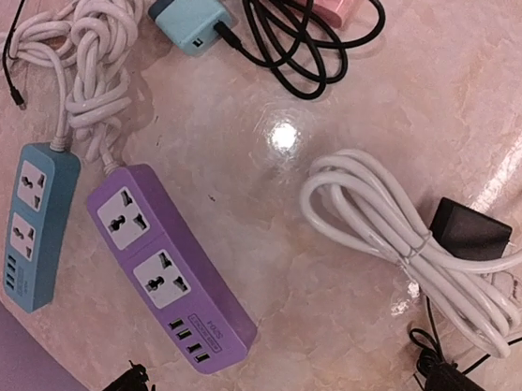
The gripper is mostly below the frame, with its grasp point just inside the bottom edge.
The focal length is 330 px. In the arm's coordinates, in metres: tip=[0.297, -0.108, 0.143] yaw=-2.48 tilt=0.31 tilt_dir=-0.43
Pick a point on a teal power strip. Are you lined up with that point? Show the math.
Teal power strip: at (48, 172)
Going straight down, the gripper lands at: (314, 261)
Gap right in the image ~ -0.199 m
Gap up in the image ~ 0.074 m
Image right, in the arm's axes = (cos(yaw), sin(yaw)) = (cos(-2.48), sin(-2.48)) = (-0.789, -0.614)
Image up, in the arm's axes = (-sin(yaw), cos(yaw)) = (0.614, -0.789)
Move = gap right * image right + gap up * image up = -0.199 * (-0.789, -0.614) + 0.074 * (0.614, -0.789) = (0.202, 0.064) m
New position = tip + move = (0.297, -0.108) + (0.202, 0.064) = (0.499, -0.044) m
Length of the move = sqrt(0.202**2 + 0.064**2) = 0.212 m
Lined up (within 0.02 m)? 0.212 >= 0.02, so no
